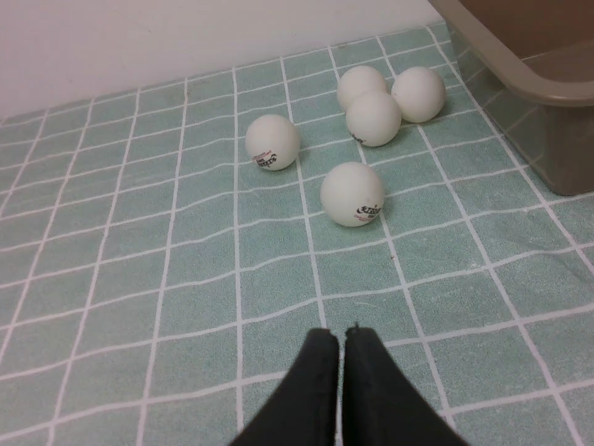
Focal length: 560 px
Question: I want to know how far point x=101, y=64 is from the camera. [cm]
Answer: 56.2

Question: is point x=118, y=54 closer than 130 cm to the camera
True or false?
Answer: True

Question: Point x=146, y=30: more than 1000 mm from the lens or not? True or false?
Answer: False

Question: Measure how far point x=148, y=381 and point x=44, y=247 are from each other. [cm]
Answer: 16.2

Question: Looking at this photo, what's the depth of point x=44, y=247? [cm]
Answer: 40.4

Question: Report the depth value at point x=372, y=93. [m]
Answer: 0.398

